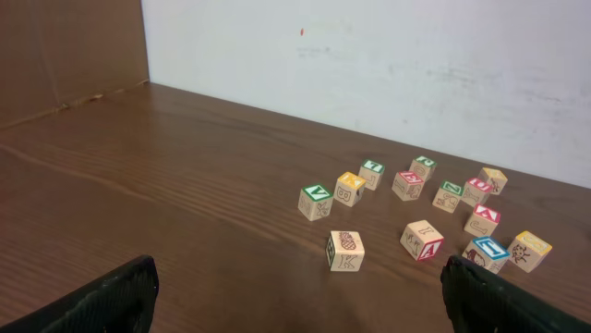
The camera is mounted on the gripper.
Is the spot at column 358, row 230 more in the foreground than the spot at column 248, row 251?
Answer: No
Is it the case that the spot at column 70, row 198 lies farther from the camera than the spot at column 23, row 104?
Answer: No
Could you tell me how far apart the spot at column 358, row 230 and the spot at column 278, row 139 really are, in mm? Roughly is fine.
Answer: 244 mm
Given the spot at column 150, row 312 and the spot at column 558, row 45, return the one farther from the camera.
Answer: The spot at column 558, row 45
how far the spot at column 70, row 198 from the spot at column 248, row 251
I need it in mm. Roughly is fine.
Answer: 220 mm
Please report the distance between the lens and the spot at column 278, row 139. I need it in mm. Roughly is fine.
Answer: 543 mm
